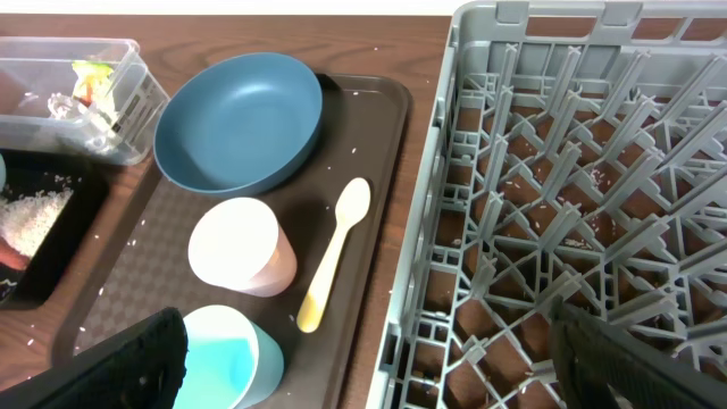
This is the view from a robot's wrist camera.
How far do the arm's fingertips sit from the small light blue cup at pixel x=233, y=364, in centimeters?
28.4 centimetres
